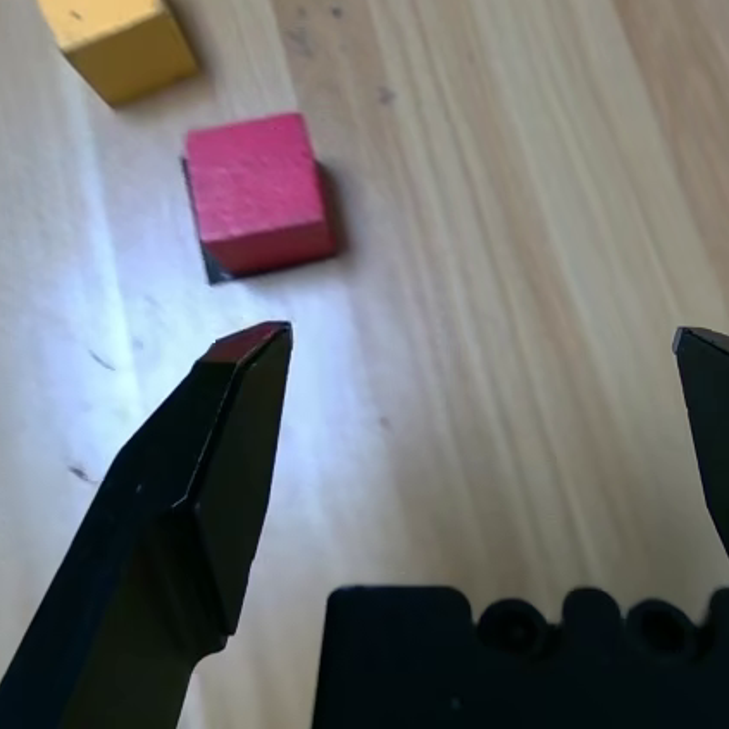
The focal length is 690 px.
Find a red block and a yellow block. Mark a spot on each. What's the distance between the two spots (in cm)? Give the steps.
Red block: pixel (255, 190), depth ~ 21.9 cm
Yellow block: pixel (109, 9), depth ~ 23.2 cm
Gap in the image plane ~ 8.5 cm
Depth gap = 23.2 - 21.9 = 1.3 cm
Distance = sqrt(gap in the image plane**2 + depth gap**2) = sqrt(8.5**2 + 1.3**2) = 8.6 cm
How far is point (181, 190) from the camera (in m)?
0.258
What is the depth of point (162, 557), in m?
0.079
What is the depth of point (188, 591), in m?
0.084
